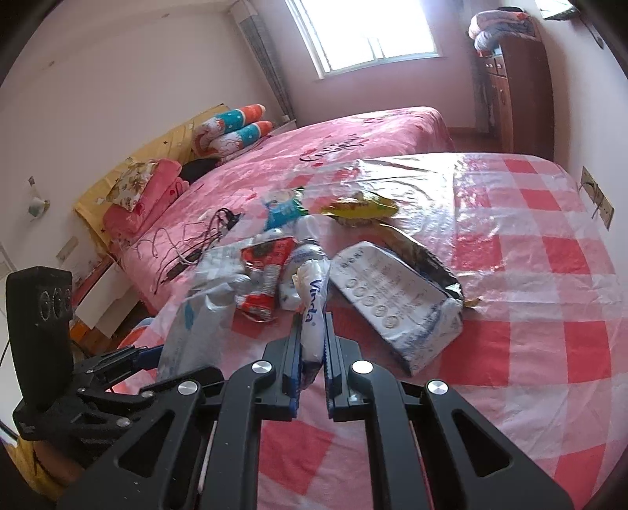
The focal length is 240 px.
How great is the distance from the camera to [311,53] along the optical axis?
6.554ft

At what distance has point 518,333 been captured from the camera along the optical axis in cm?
13.3

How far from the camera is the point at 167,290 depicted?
0.596 meters

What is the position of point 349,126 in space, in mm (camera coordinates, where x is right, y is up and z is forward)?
(190, 778, 1254)

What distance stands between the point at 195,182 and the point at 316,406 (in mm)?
1934

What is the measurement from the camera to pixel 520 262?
17.4 centimetres

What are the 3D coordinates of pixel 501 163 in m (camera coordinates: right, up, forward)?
(0.320, 0.168, 0.304)

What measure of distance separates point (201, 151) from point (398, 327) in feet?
7.726

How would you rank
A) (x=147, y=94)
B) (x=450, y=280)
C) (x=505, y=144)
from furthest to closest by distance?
(x=147, y=94) > (x=505, y=144) > (x=450, y=280)

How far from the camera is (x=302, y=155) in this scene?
1.027 m

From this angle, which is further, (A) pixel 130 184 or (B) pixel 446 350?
(A) pixel 130 184

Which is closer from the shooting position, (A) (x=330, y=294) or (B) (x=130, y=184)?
(A) (x=330, y=294)

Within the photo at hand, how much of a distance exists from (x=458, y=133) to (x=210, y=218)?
2.349 m

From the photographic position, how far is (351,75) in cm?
203.7

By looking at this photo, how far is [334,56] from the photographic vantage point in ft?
6.627

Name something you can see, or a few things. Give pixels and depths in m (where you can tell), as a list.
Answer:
- red wrapper (263,275): 0.261 m
- checked table (530,345)
- Vinda tissue pack (314,314): 0.102 m

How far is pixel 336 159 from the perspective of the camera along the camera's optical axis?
805 millimetres

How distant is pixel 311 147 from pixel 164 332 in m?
1.064
